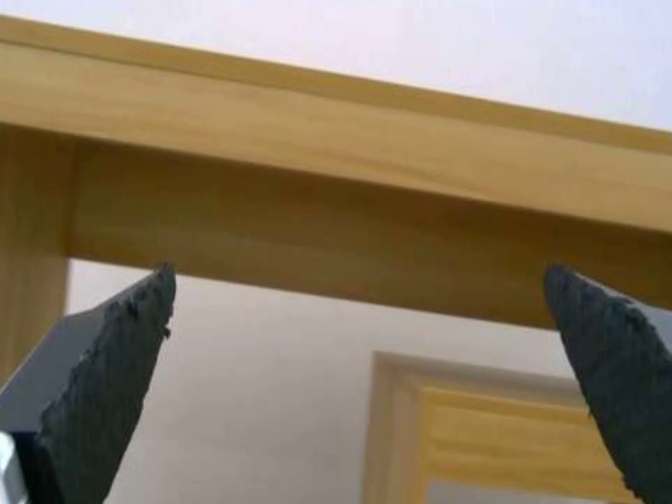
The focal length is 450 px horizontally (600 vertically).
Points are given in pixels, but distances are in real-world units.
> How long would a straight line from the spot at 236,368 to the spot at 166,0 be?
746 mm.
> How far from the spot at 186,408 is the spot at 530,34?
1167 mm.
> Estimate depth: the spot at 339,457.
1136 mm.
